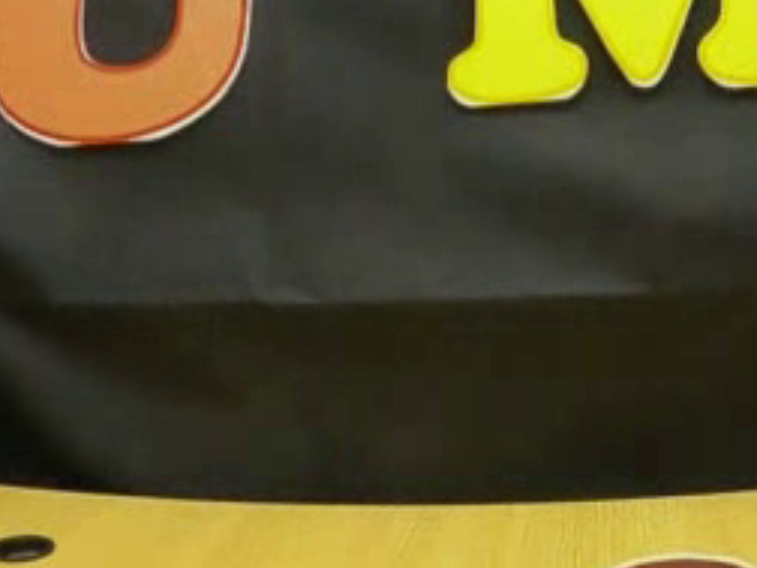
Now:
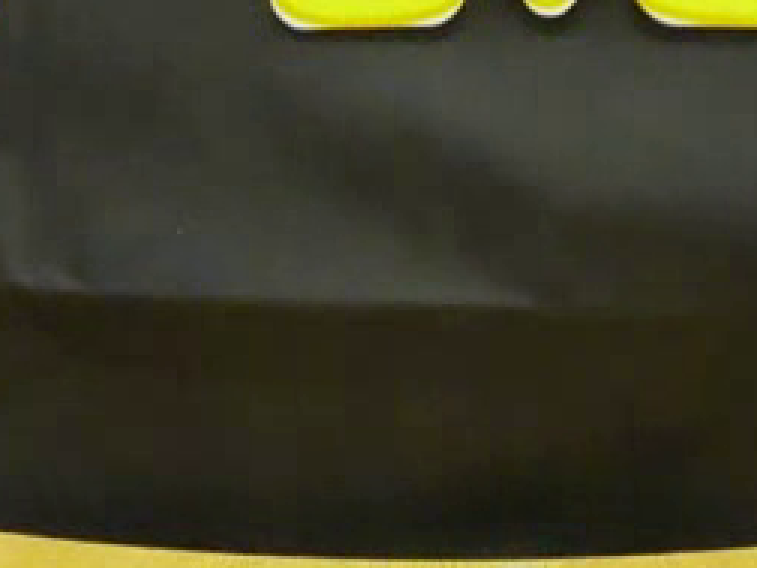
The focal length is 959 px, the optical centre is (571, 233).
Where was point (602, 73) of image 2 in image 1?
[686, 123]
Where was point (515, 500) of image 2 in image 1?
[642, 447]
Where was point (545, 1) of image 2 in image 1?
[642, 76]
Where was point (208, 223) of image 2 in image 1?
[410, 244]
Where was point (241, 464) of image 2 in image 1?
[433, 427]
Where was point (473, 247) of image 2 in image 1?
[603, 251]
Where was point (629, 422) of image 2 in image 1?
[725, 379]
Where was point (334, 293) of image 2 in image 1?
[505, 289]
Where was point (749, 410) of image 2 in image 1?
out of view
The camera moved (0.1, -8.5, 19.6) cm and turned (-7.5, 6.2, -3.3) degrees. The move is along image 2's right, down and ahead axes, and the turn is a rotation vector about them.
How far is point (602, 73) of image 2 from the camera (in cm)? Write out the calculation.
Same point in image 1: (686, 123)
Lens distortion: too large to triangulate
Depth by eye: about 48.2 cm
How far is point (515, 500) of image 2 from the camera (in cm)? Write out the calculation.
Same point in image 1: (642, 447)
Lens distortion: too large to triangulate
Depth by eye: about 53.4 cm
